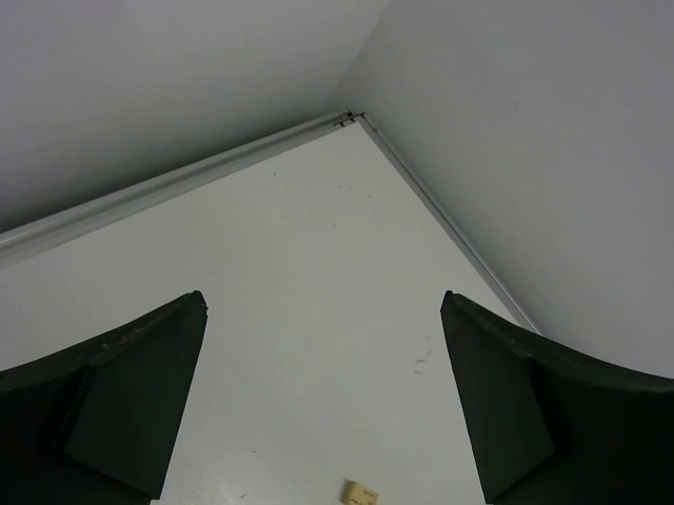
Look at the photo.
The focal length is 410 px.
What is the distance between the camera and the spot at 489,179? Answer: I'd say 26.9 in.
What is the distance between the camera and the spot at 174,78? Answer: I'd say 18.6 in.
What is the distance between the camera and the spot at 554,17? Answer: I'd say 20.8 in.
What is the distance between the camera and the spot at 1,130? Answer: I'd say 15.0 in.
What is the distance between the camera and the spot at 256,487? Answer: I'd say 15.5 in.
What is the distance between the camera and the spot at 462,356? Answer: I'd say 5.0 in.
